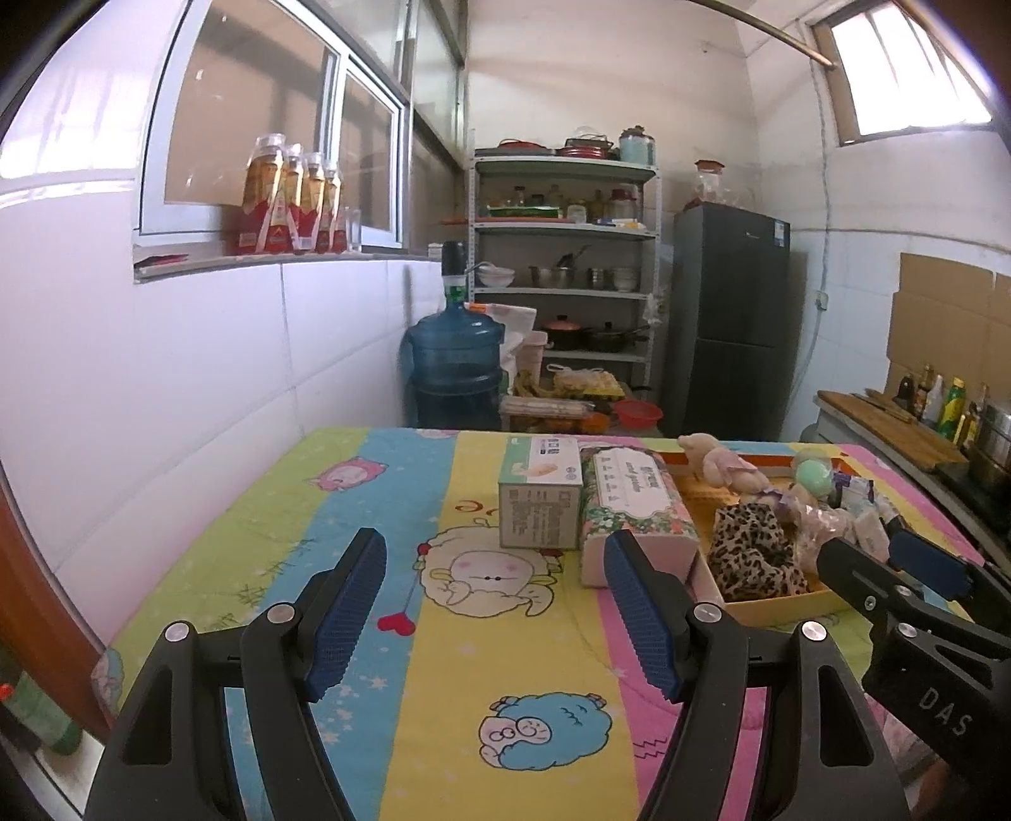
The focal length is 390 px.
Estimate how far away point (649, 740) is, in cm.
15.4
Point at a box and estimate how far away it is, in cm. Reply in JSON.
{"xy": [542, 477], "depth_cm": 29.9}
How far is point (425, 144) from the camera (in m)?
1.437
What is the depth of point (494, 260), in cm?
216.5
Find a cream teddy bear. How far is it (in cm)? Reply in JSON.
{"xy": [714, 463], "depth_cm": 34.2}
